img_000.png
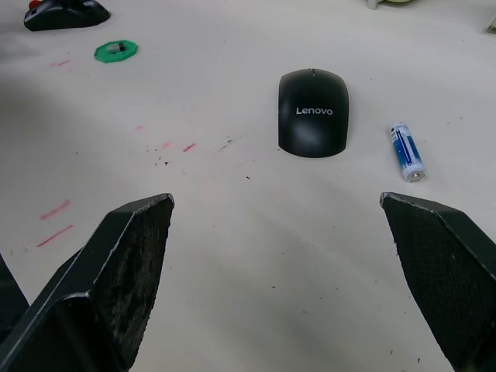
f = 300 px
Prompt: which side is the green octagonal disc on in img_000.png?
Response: left

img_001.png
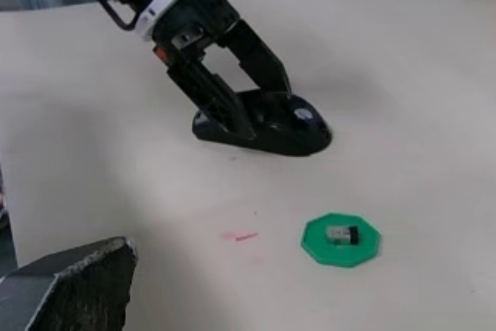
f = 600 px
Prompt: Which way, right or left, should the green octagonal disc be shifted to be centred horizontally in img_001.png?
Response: left

